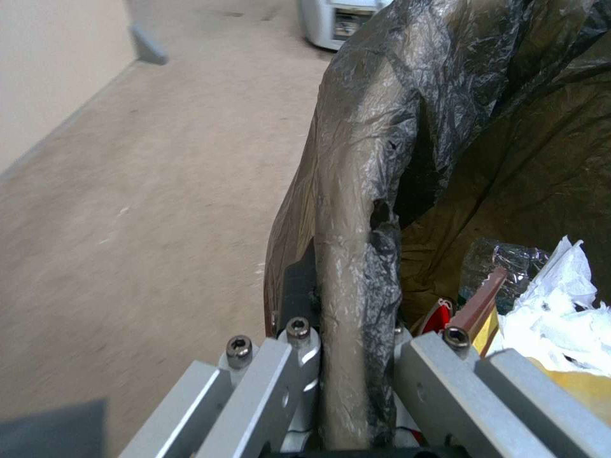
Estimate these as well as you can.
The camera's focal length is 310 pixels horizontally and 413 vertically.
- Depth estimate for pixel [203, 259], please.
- 58.9 centimeters.
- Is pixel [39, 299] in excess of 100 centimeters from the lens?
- Nope.
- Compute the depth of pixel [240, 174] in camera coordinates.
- 72.6 centimeters.
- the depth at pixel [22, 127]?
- 77.8 centimeters.
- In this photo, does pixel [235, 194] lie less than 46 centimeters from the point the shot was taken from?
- Nope.
